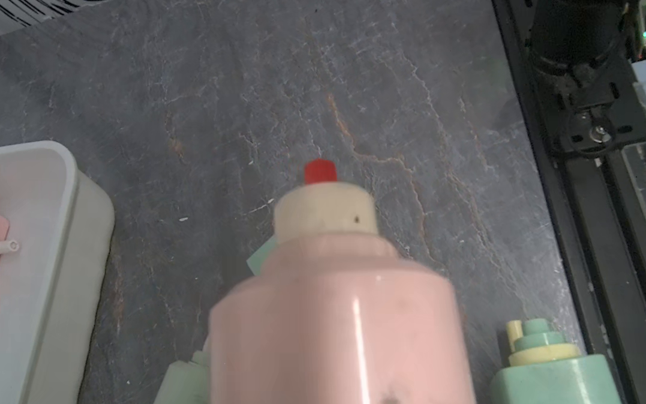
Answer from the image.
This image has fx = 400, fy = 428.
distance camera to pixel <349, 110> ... 15.8 inches
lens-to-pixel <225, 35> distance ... 19.7 inches
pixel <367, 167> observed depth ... 14.4 inches
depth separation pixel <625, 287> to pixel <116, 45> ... 11.5 inches
